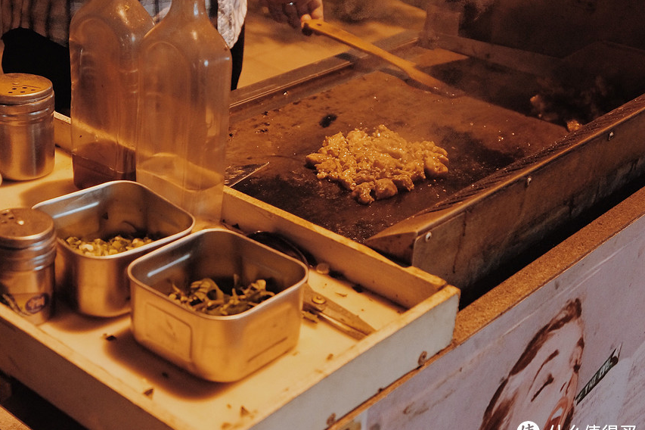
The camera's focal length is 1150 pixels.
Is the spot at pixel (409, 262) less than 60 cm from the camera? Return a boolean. false
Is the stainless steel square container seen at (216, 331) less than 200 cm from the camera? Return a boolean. true
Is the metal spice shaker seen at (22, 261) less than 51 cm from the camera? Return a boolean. false
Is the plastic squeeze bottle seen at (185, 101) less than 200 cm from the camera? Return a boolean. true
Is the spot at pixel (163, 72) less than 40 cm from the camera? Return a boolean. false
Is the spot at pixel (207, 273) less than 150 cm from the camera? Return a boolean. true
